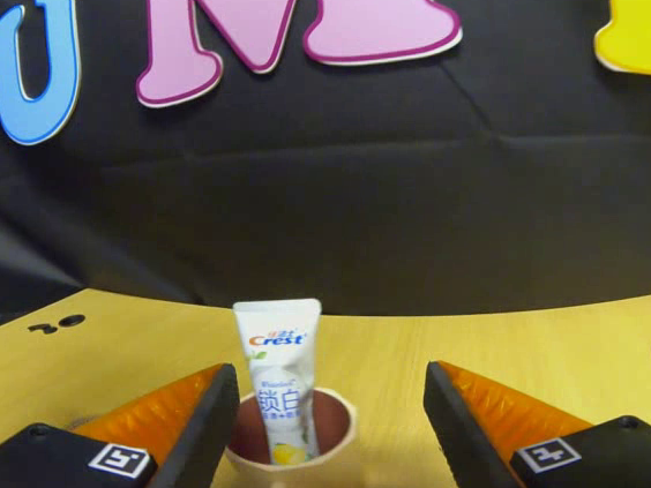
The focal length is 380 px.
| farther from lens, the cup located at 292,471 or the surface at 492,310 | the surface at 492,310 |
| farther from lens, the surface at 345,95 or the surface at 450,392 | the surface at 345,95 |
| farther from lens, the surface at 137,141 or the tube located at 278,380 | the surface at 137,141 |
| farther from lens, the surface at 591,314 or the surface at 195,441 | the surface at 591,314 |
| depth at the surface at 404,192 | 36.7 centimeters |
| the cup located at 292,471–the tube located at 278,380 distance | 5.8 centimeters |
